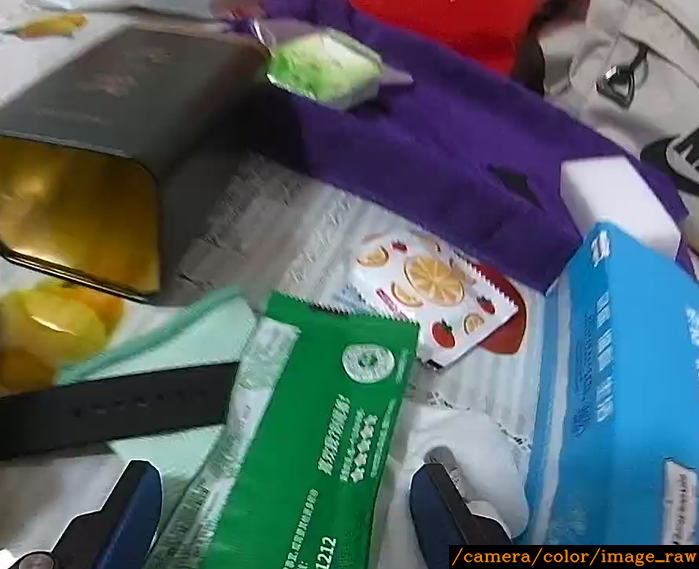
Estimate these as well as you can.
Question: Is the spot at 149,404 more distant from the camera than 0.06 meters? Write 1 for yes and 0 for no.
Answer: 1

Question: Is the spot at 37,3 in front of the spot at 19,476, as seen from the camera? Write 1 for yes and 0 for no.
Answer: 0

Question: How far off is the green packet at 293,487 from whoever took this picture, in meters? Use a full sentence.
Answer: The distance between the lens and the green packet at 293,487 is 0.111 meters.

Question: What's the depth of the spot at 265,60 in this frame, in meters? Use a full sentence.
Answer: The distance from the camera to the spot at 265,60 comes out to 0.204 meters.

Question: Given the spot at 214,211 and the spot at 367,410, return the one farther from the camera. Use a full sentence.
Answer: Of the two, the spot at 214,211 and the spot at 367,410, the farther is the spot at 214,211.

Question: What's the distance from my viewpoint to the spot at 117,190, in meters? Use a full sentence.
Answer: From the lens, the spot at 117,190 is about 0.130 meters away.

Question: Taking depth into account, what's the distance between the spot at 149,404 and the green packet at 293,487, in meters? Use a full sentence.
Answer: The vector from the spot at 149,404 to the green packet at 293,487 has a length of 0.051 meters.

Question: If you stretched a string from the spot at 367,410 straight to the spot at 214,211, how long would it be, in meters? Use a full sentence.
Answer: The direct distance between the spot at 367,410 and the spot at 214,211 works out to 0.117 meters.

